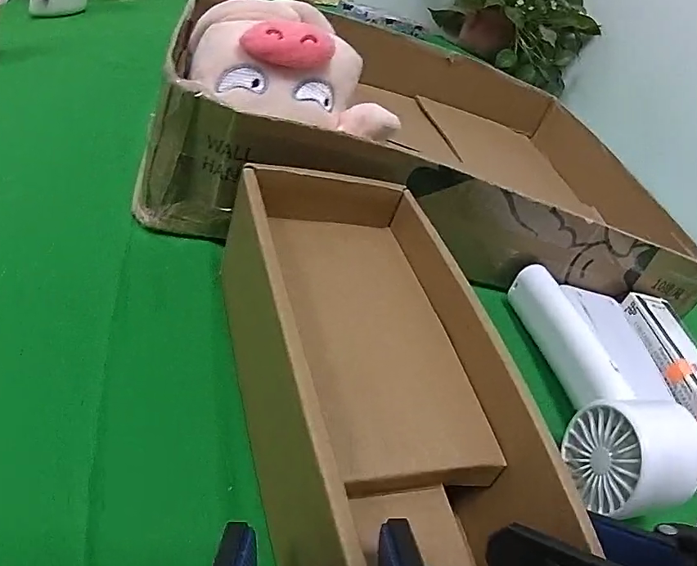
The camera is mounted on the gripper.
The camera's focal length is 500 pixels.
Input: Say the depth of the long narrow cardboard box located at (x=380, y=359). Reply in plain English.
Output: Its depth is about 7.2 inches.
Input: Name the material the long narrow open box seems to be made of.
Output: Brown cardboard
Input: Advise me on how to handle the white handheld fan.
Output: Grip it gently by its handle and avoid pressing on the slatted grille.
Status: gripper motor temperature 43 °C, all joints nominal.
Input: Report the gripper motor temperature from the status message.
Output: 43 °C
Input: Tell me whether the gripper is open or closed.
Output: The gripper looks open, with a gap between its dark fingertips.
